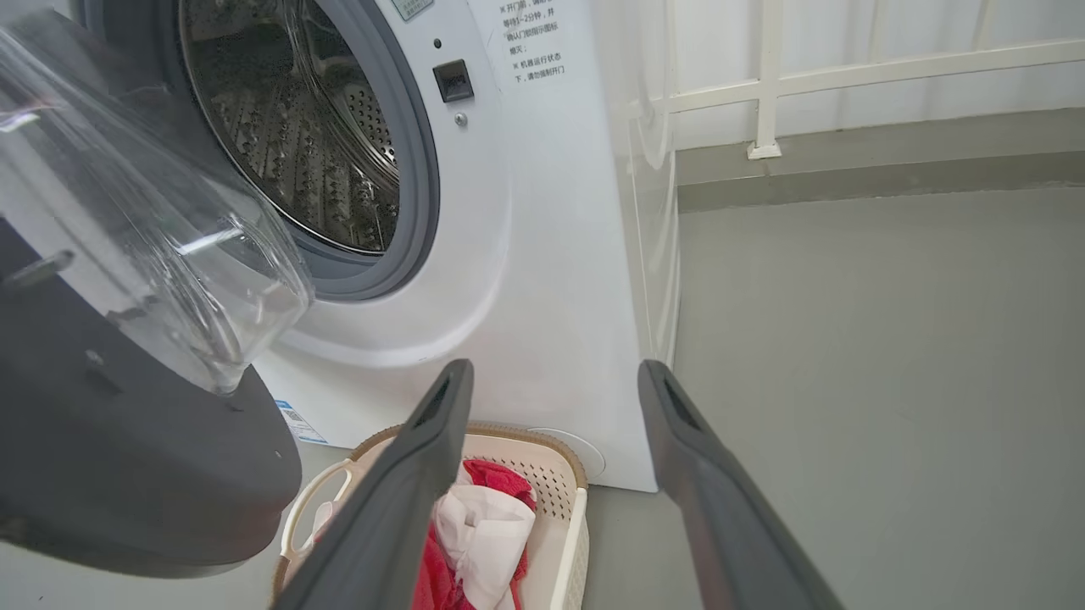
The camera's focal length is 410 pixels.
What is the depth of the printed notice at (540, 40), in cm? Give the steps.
Real size ≈ 3.5 cm
Endpoints: (503, 44), (564, 38)
Size in pixels = sqrt((564 - 503)^2 + (44 - 38)^2) = 61 px
Distance from the camera = focal length * real size / size in pixels = 410 * 3.5 / 61 = 23.5 cm
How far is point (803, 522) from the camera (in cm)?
44.8
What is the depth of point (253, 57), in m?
0.544
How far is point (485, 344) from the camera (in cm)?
40.7
